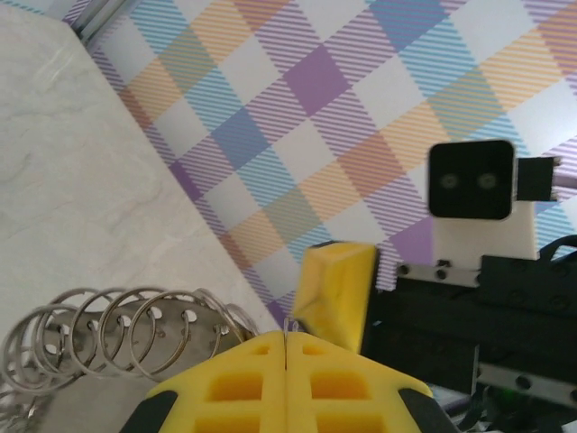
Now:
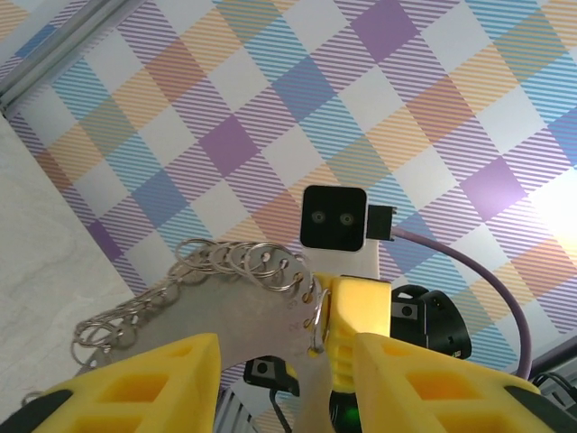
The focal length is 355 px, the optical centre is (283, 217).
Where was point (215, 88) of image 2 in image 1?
[302, 13]
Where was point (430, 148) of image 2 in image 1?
[560, 83]
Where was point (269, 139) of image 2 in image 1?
[362, 73]
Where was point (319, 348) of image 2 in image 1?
moved
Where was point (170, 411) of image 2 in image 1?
on the gripper
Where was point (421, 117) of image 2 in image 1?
[556, 42]
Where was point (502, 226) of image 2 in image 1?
out of view
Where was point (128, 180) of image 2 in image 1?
[208, 119]
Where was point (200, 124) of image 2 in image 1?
[285, 56]
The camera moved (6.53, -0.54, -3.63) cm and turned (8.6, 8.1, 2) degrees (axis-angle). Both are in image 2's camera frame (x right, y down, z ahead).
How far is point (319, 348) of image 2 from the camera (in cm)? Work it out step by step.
Same point in image 1: it moved, so can't triangulate
Depth by eye ≈ 13.5 cm
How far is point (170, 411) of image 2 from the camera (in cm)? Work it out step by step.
Same point in image 1: it moves with the camera, so can't triangulate
Depth by eye ≈ 5.8 cm
